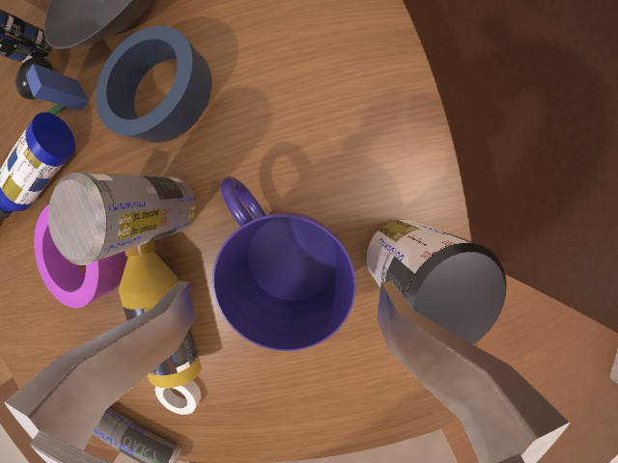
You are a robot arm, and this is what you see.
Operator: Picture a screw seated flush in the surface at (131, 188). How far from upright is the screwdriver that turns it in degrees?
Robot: 90
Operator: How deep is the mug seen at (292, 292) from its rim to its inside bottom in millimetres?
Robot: 77
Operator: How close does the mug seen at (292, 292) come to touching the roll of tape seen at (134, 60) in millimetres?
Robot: 73
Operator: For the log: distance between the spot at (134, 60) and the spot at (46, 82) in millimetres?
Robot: 99
